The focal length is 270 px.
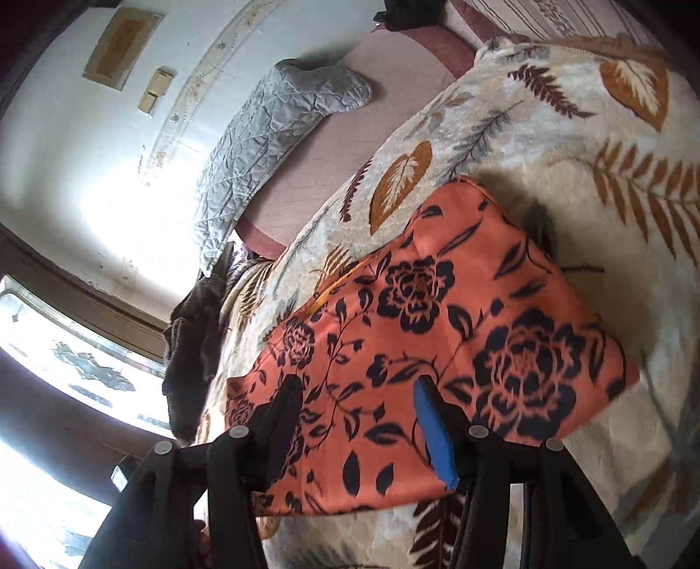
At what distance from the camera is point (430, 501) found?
0.15m

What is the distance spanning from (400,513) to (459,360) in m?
0.13

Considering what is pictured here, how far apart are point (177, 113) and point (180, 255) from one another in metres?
0.65

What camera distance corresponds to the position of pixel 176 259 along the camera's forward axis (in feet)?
3.40

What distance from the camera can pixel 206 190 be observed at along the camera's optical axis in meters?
0.61

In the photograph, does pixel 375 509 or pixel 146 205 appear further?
pixel 146 205

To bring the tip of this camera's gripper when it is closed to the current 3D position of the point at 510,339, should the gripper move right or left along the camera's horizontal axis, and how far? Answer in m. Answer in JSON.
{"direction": "right", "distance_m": 0.086}

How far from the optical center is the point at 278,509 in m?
0.20

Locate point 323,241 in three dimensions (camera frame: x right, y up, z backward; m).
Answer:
(-0.057, 0.121, -0.475)

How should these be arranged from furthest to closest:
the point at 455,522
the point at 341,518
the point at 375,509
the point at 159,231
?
1. the point at 159,231
2. the point at 341,518
3. the point at 375,509
4. the point at 455,522

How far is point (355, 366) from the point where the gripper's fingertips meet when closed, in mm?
105

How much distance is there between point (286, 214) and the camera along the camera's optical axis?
25.34 inches

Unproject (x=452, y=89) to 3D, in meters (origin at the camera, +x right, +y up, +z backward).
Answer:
(0.196, 0.438, -0.379)

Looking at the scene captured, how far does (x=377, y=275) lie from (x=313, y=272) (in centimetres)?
22.4

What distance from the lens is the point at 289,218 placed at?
0.65 m

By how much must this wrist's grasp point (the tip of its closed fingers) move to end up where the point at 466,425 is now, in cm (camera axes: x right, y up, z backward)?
(3.7, -0.3, 5.0)

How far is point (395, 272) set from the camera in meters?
0.24

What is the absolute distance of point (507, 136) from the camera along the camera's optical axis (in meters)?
0.22

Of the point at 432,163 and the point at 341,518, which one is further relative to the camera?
the point at 432,163

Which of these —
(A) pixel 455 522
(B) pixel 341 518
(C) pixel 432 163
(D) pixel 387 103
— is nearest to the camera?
(A) pixel 455 522

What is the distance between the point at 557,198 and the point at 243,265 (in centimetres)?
79.7

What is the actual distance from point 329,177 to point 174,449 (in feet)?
2.05

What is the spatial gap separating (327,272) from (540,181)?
32.1 centimetres

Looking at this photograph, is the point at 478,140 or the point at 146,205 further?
the point at 146,205

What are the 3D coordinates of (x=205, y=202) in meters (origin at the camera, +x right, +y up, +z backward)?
(-0.387, 0.274, -0.583)

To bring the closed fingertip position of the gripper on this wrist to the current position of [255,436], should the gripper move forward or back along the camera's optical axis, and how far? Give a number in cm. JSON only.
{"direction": "back", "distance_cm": 5.4}

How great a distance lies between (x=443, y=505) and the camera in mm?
138
